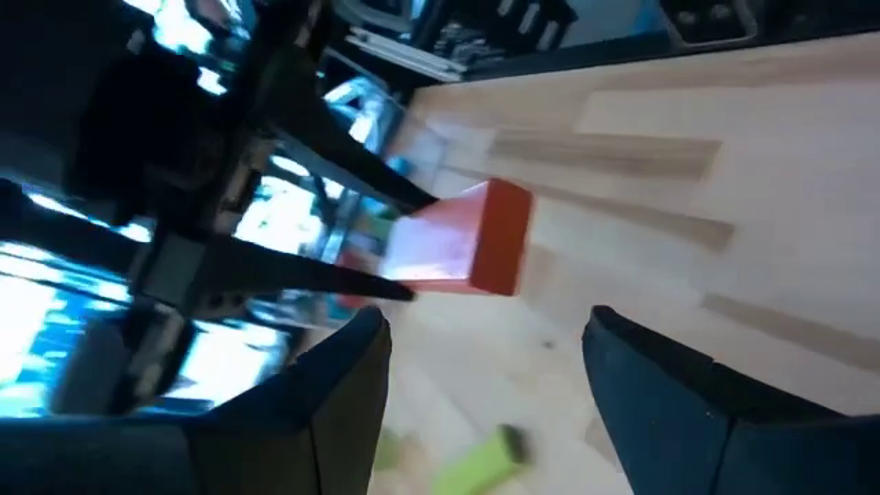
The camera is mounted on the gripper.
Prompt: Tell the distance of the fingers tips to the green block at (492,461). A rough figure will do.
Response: roughly 0.19 m

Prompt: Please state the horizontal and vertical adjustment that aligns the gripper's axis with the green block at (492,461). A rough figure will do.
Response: 0.02 m to the right, 0.15 m down

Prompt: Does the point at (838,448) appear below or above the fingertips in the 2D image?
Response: below

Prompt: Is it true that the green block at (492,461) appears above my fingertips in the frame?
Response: no

